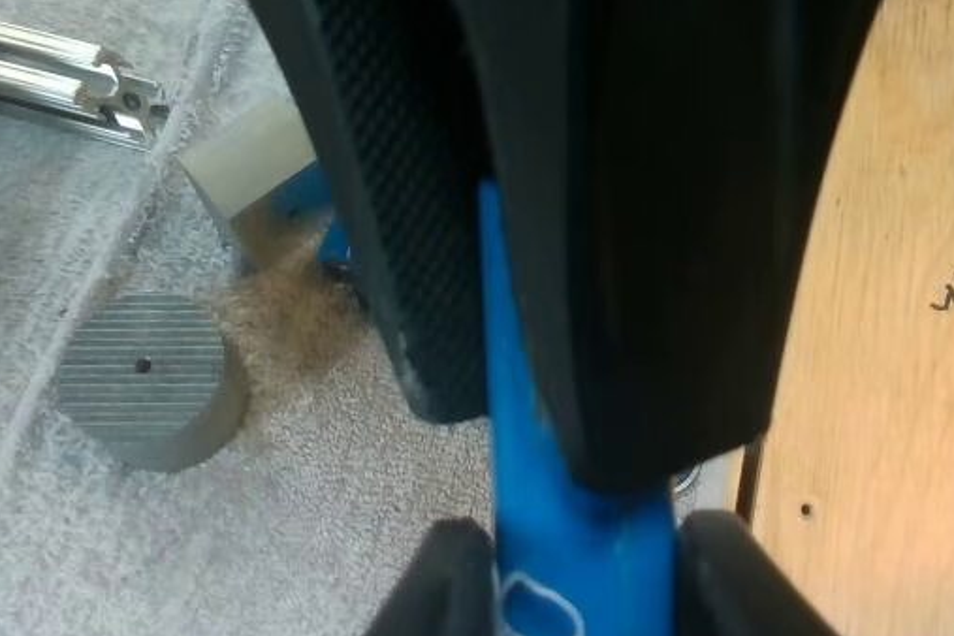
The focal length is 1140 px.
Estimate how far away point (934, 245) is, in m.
0.393
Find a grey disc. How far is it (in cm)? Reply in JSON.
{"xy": [149, 382], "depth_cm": 34.3}
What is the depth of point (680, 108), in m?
0.083
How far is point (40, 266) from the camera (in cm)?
39.2
